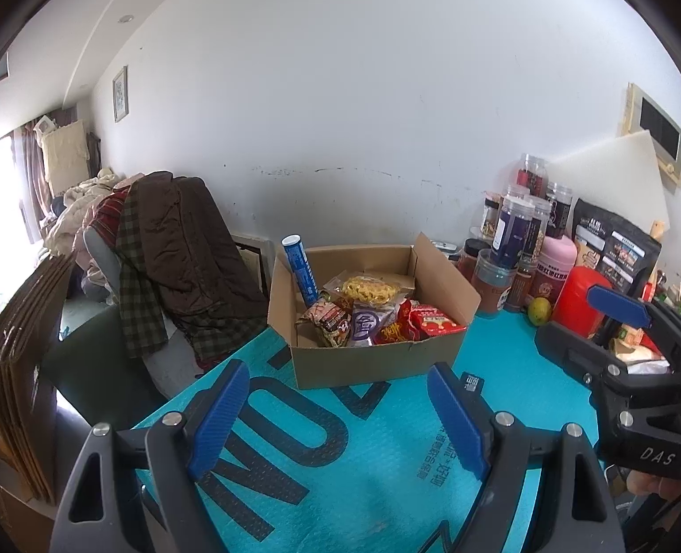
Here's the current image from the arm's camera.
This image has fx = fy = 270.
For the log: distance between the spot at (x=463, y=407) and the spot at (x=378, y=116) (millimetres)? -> Straight-line distance, the spot at (x=463, y=407) to the spot at (x=378, y=116): 679 millimetres.
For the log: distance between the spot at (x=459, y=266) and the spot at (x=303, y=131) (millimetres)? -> Straight-line distance, the spot at (x=459, y=266) to the spot at (x=303, y=131): 562 millimetres.
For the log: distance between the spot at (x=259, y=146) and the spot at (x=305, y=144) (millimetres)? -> Straight-line distance, the spot at (x=259, y=146) to the spot at (x=305, y=144): 193 millimetres.
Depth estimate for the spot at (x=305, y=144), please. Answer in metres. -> In this image, the depth of the spot at (x=305, y=144) is roughly 0.722 metres.
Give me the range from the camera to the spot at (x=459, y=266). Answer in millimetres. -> In camera coordinates, the spot at (x=459, y=266) has a depth of 551 millimetres.
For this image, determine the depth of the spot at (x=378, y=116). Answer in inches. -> The spot at (x=378, y=116) has a depth from the camera of 23.1 inches.
